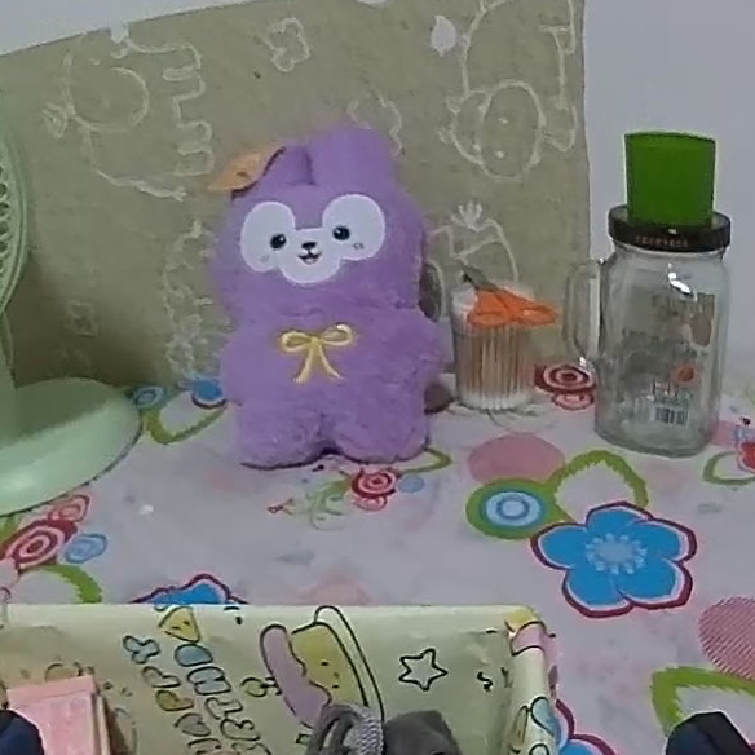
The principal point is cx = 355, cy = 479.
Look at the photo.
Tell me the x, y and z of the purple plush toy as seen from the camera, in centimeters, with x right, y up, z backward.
(-1.1, 8.3, -46.3)
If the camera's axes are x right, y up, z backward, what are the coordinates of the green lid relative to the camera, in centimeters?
(17.1, 17.7, -37.9)
